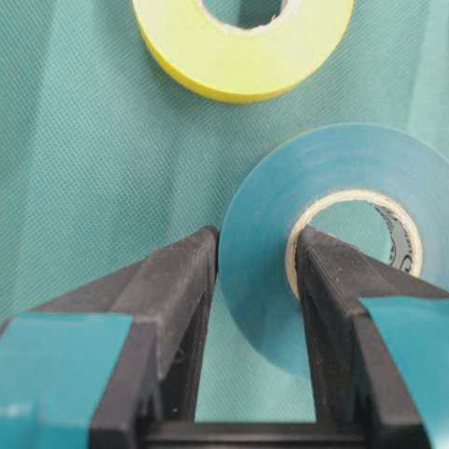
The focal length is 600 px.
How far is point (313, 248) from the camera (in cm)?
13.4
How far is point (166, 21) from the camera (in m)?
0.190
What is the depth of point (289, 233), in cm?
15.2
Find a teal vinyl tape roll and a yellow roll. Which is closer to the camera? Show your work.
Teal vinyl tape roll: pixel (380, 166), depth: about 14.7 cm
Yellow roll: pixel (228, 63), depth: about 19.4 cm
Compare the depths: 14.7 < 19.4
Answer: teal vinyl tape roll
